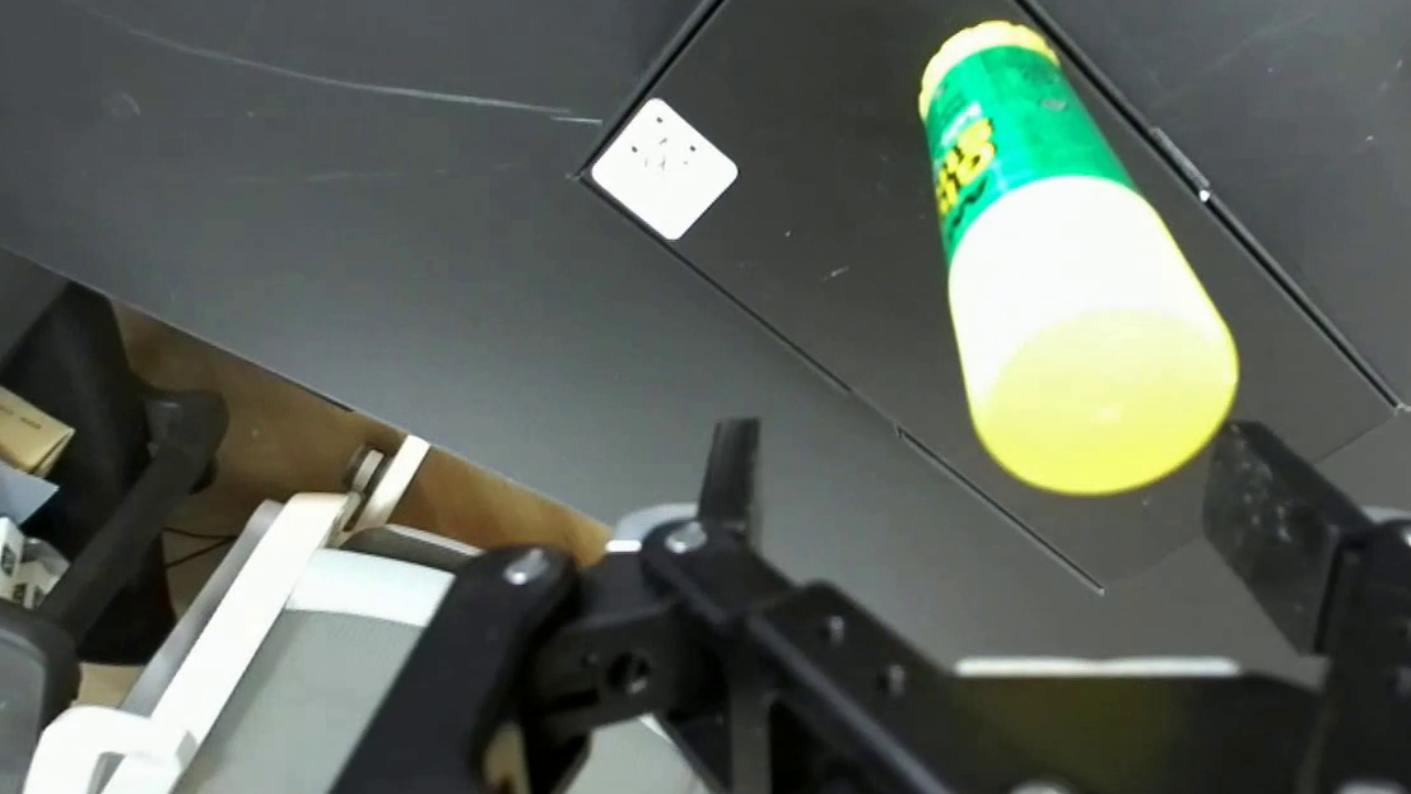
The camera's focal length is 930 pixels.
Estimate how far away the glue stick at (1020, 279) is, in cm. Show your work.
Actual size ≈ 3.0 cm
Endpoints: (951, 322), (1148, 201)
Apparent size = √((1148 − 951)² + (322 − 201)²) = 231 px
Distance from the camera = focal length × actual size ÷ apparent size = 930 × 3.0 ÷ 231 = 12.1 cm
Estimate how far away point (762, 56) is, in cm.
20.1
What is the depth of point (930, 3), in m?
0.193
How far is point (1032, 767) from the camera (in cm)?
7.2
